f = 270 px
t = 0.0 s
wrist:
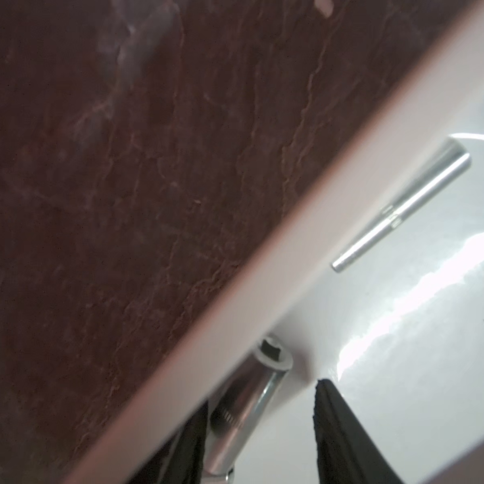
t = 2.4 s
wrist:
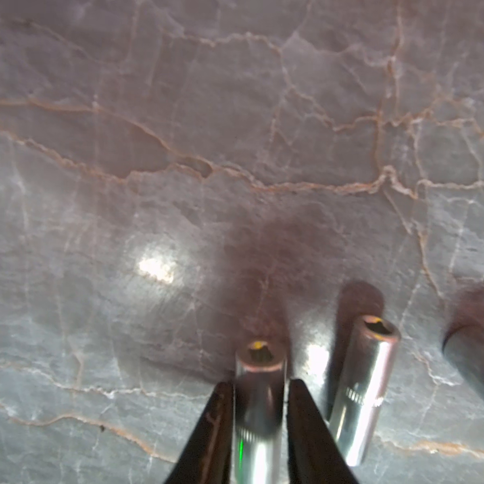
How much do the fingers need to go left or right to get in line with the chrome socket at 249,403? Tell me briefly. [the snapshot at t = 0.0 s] It's 0.4 cm to the left.
